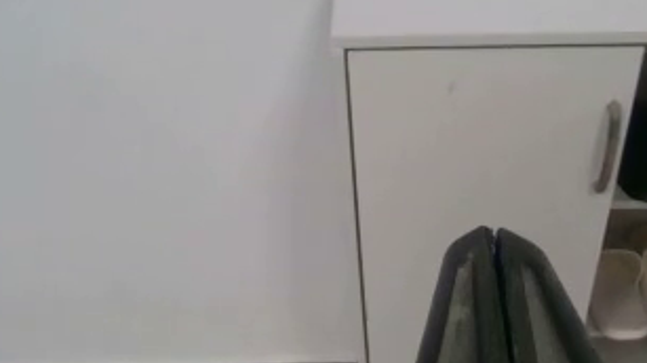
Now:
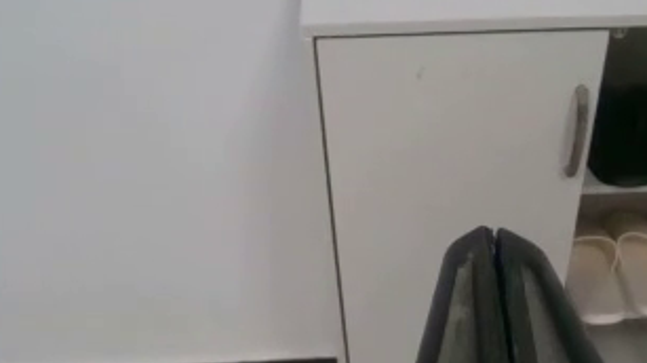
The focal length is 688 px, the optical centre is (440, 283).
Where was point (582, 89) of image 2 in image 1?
[615, 105]
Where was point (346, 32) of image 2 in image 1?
[377, 45]
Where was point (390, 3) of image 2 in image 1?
[422, 14]
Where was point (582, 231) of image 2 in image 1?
[609, 245]
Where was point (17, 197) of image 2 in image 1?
[43, 196]
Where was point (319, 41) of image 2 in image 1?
[350, 53]
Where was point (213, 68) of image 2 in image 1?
[241, 73]
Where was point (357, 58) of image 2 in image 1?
[388, 70]
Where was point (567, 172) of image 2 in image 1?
[596, 187]
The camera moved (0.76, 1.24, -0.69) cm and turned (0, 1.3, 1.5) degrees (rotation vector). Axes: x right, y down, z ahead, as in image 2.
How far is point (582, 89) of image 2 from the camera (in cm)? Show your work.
Match in image 1: (615, 105)
Lens distortion: small
With the camera's turn undone = (615, 105) rotated by (0, -1.3, -1.5) degrees = (594, 102)
Disparity in y = 102 - 89 = 13 px
Pixels from centre = 102 - 283 = -181 px
Depth = (focal length * move down - pixels from centre * move ahead) / disparity = (688 * 1.24 - (-181) * (-0.69)) / 13 = (853.12 - 124.89) / 13 = 728.23 / 13 = 56.0 cm
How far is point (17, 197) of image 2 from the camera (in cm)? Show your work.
Match in image 1: (43, 196)
Lens distortion: small
With the camera's turn undone = (43, 196) rotated by (0, -1.3, -1.5) degrees = (20, 206)
Disparity in y = 206 - 197 = 9 px, too small to triangulate
Depth by eye ~ 87.0 cm
